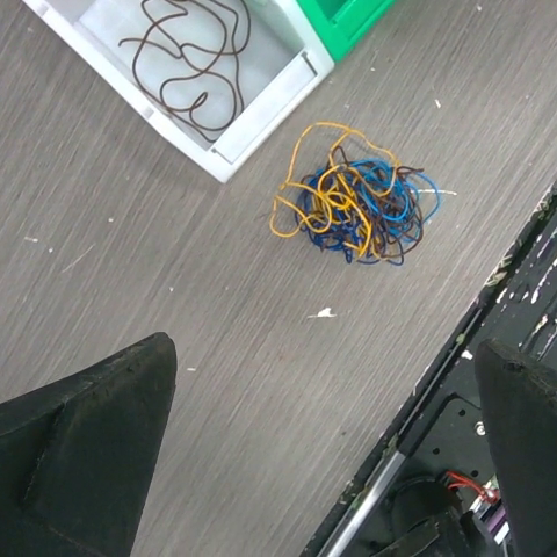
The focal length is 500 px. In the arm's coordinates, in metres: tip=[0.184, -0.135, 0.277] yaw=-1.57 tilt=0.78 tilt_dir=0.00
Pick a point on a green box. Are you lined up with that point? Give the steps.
Green box: pixel (354, 22)
Going straight down, the gripper lands at: (326, 273)
Error right in the image ≈ 0.019 m
Error up in the image ≈ 0.180 m
Image right, in the arm's axes = (cos(yaw), sin(yaw)) = (cos(-1.57), sin(-1.57)) = (0.001, -1.000)
Image up, in the arm's axes = (-sin(yaw), cos(yaw)) = (1.000, 0.001)
Move = error right × image right + error up × image up = 0.019 × (0.001, -1.000) + 0.180 × (1.000, 0.001) = (0.180, -0.019) m
Target = tip + move = (0.184, -0.135) + (0.180, -0.019) = (0.364, -0.154) m
Distance to move = √(0.180² + (-0.019)²) = 0.181 m
Lined up (within 0.02 m)? 0.181 ≥ 0.02, so no
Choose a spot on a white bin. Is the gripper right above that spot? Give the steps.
White bin: pixel (293, 76)
Going straight down, the gripper lands at: (326, 273)
Error right in the image ≈ -0.024 m
Error up in the image ≈ 0.143 m
Image right, in the arm's axes = (cos(yaw), sin(yaw)) = (cos(-1.57), sin(-1.57)) = (0.001, -1.000)
Image up, in the arm's axes = (-sin(yaw), cos(yaw)) = (1.000, 0.001)
Move = error right × image right + error up × image up = -0.024 × (0.001, -1.000) + 0.143 × (1.000, 0.001) = (0.143, 0.024) m
Target = tip + move = (0.184, -0.135) + (0.143, 0.024) = (0.327, -0.111) m
Distance to move = √(0.143² + 0.024²) = 0.145 m
Lined up (within 0.02 m)? 0.145 ≥ 0.02, so no
